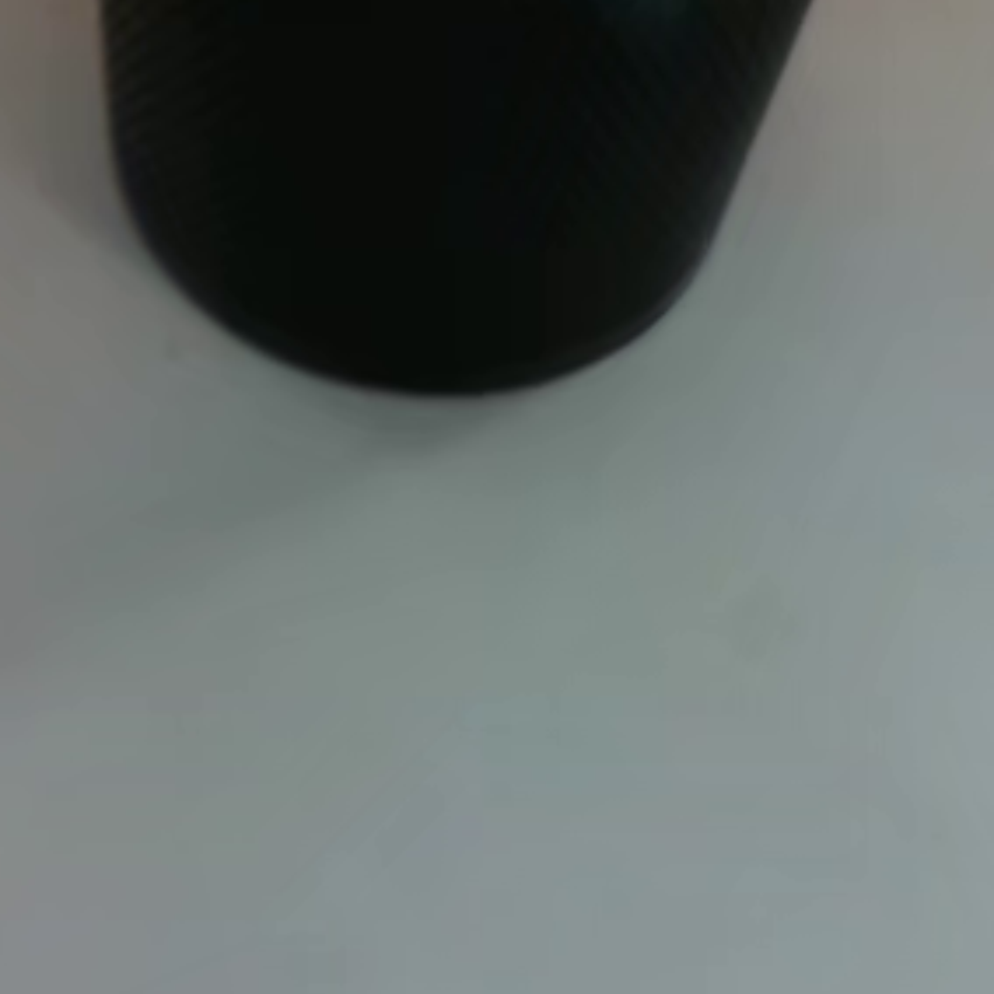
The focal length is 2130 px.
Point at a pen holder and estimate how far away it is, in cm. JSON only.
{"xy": [432, 117], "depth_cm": 21.3}
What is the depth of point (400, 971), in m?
0.232
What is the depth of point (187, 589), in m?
0.245
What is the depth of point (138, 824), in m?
0.234
